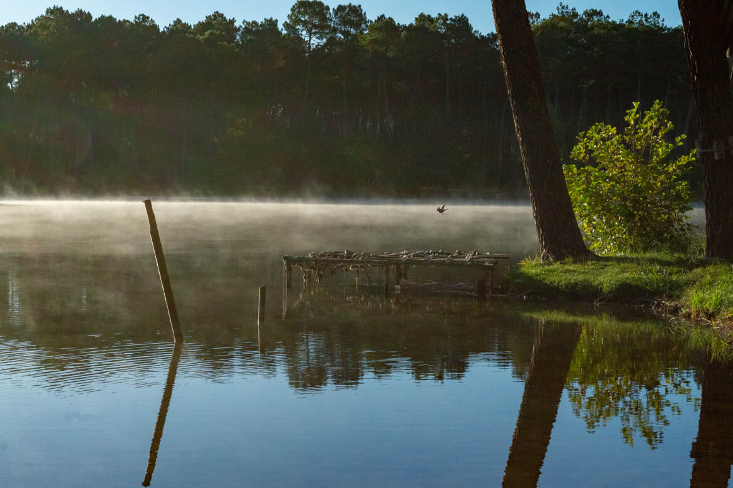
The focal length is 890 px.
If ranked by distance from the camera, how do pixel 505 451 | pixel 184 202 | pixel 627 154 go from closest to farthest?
1. pixel 505 451
2. pixel 627 154
3. pixel 184 202

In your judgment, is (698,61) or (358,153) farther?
(358,153)

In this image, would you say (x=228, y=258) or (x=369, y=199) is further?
(x=369, y=199)

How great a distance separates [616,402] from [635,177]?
35.4 ft

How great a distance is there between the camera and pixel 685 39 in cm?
1567

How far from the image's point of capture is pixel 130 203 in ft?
222

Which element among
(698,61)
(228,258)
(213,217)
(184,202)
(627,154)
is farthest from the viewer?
(184,202)

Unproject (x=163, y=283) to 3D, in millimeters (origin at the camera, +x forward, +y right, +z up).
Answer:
(11906, -2707, -530)

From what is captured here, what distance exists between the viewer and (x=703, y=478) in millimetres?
6598

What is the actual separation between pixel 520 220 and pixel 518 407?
42020 mm

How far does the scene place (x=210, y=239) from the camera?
32625mm

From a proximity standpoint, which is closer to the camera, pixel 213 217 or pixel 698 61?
pixel 698 61

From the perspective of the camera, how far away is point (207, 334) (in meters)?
12.9

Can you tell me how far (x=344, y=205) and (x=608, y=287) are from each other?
56.7 meters

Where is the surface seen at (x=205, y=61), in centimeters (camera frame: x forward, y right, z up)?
(7612, -1368, 1550)

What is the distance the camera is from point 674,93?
79.8m

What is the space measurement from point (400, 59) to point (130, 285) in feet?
208

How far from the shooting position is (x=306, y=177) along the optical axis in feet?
258

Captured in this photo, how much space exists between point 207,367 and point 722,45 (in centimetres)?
1030

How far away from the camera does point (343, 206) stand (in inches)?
2758

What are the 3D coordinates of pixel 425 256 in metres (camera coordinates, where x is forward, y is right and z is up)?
(18.09, 1.19, -0.26)

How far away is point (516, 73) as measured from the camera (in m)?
17.4

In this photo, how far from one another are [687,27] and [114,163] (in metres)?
66.8
